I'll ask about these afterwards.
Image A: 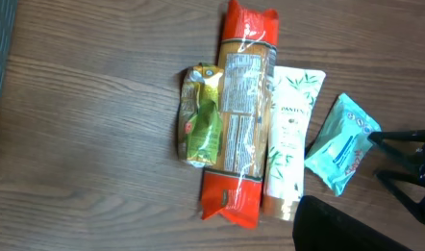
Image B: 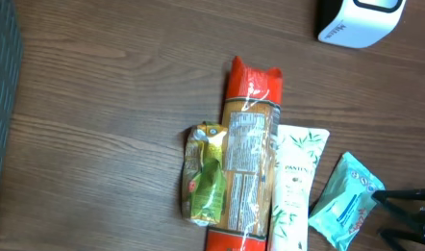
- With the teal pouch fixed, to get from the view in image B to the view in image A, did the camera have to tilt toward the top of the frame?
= no
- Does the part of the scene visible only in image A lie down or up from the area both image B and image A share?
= down
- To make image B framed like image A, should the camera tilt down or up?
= down
